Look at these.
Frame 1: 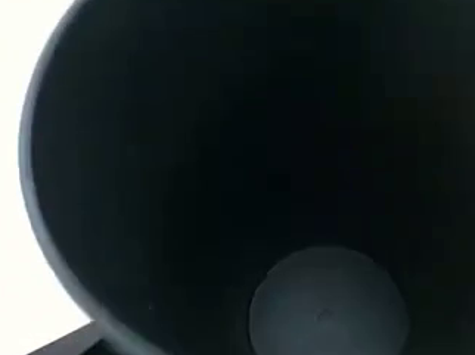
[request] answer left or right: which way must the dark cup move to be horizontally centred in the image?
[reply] Left.
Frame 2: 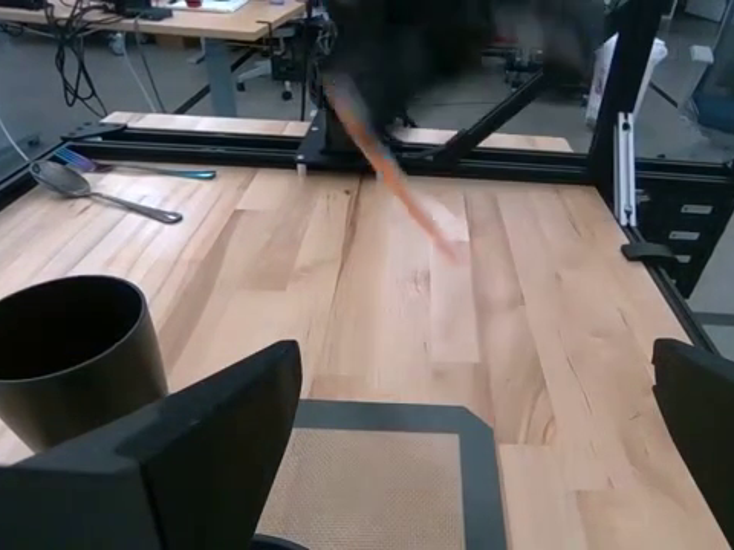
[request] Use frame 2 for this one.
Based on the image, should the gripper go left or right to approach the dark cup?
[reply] Left.
